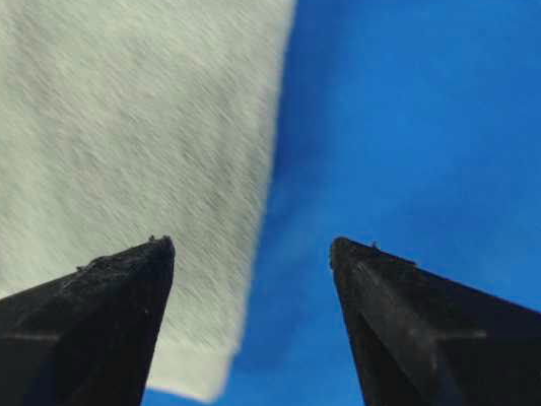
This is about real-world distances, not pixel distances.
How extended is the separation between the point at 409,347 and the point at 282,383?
0.192 m

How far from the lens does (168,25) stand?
253 millimetres

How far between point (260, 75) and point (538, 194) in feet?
0.431

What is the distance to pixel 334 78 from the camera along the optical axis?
28.9cm

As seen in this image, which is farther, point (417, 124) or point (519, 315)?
point (417, 124)

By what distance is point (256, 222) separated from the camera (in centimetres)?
25.2

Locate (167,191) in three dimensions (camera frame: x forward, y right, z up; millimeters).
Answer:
(242, -38, 4)

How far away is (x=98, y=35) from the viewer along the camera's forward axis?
0.838 ft

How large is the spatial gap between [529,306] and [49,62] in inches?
8.72

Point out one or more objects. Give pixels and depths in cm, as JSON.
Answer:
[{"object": "table", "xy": [450, 104], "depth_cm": 28.8}]

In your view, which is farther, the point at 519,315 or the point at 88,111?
the point at 88,111

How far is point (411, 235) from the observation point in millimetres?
286

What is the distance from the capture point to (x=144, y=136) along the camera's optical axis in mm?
245

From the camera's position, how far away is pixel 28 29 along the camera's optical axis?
0.841 feet

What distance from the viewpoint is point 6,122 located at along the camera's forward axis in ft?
0.820

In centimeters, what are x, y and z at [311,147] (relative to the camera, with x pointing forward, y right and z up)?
(28.8, 1.8, 2.4)

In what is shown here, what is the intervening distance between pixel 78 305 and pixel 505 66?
24.1 centimetres
